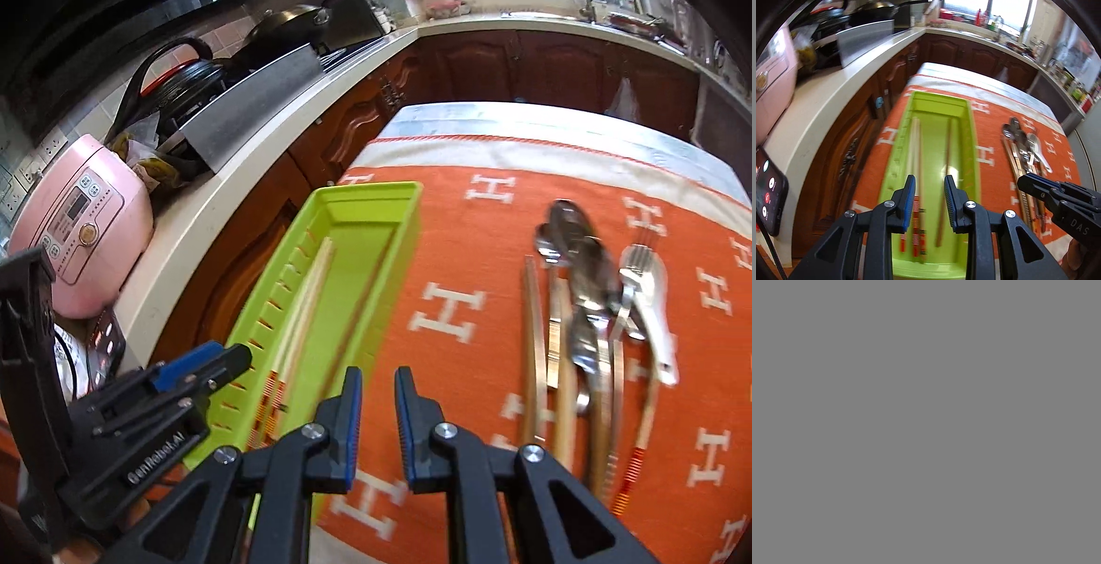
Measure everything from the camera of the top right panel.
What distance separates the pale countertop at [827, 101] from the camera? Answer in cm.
Approximately 14.7cm.
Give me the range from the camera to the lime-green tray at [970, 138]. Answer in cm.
Estimated at 21.5cm.
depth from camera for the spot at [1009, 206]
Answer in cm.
It's 18.5cm away.
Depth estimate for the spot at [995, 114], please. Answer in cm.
Somewhere near 31.6cm.
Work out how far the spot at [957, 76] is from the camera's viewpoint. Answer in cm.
About 42.0cm.
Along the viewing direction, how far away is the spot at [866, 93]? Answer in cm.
Close to 30.0cm.
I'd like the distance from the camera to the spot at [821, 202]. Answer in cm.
The depth is 17.1cm.
